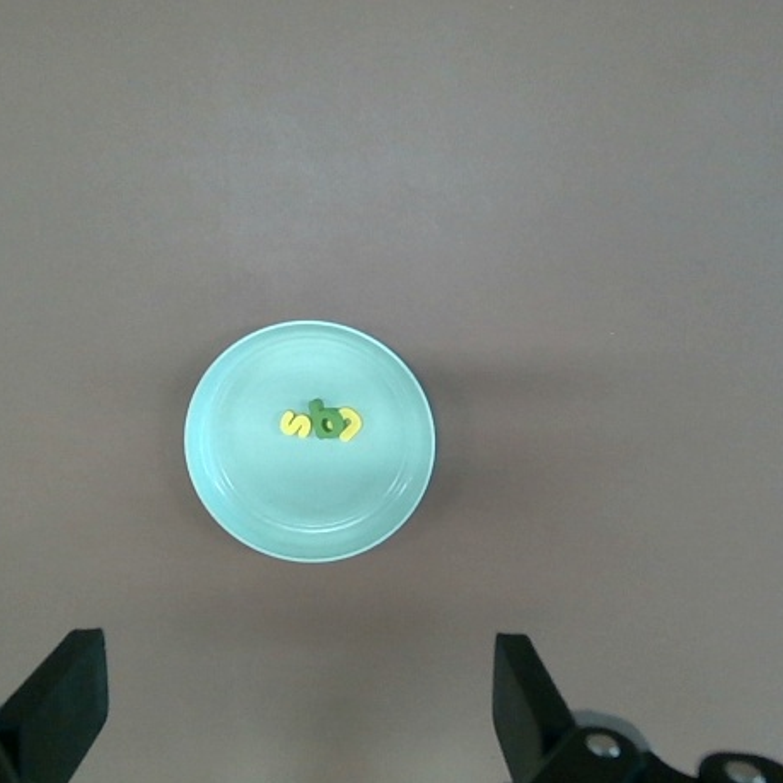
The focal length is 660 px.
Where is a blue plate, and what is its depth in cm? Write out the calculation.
Location: (309, 423)
Edge pixels: (185, 441), (434, 441)
Span in pixels = 434 - 185 = 249 px
Real span ≈ 19.8 cm
Depth = focal length · real span / span in pixels = 660 · 19.8 / 249 = 52.5 cm
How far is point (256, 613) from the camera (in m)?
0.58
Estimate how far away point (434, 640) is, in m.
0.58
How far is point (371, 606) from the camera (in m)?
0.58
